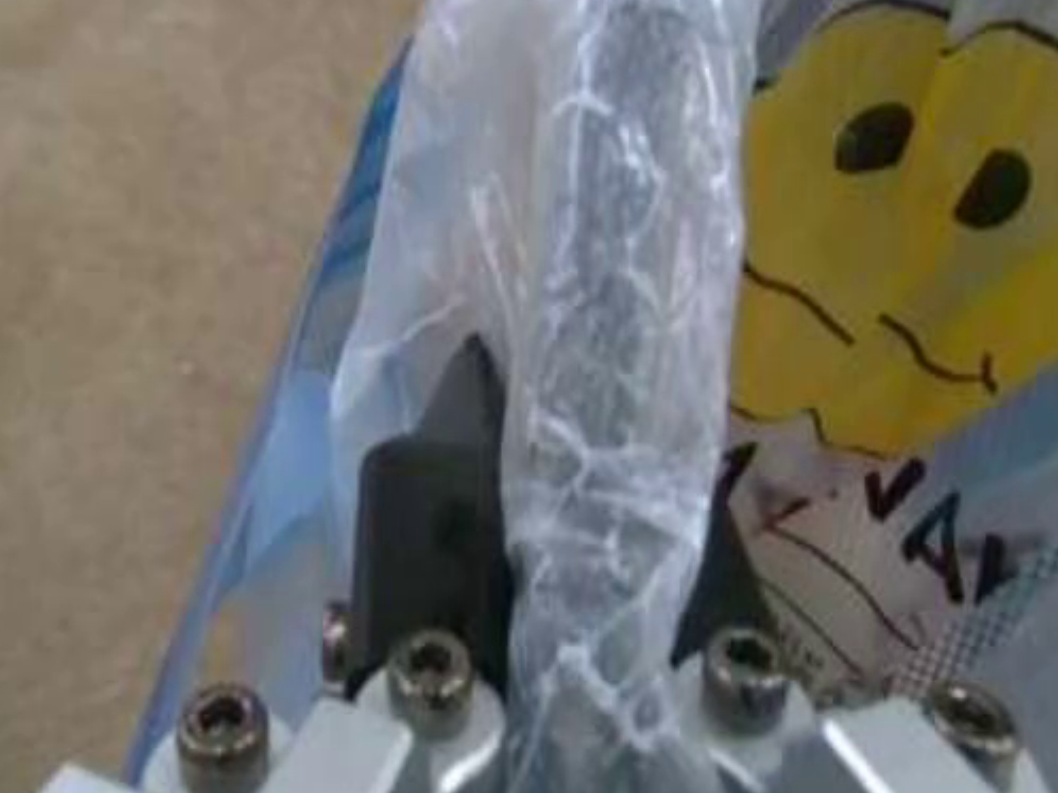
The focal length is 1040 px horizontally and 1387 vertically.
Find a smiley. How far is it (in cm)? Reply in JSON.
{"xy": [952, 215], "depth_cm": 19.0}
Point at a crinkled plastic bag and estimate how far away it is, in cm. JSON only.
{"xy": [916, 113], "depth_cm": 17.8}
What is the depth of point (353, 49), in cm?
67.1
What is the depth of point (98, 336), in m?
0.536
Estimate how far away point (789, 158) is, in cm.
18.4
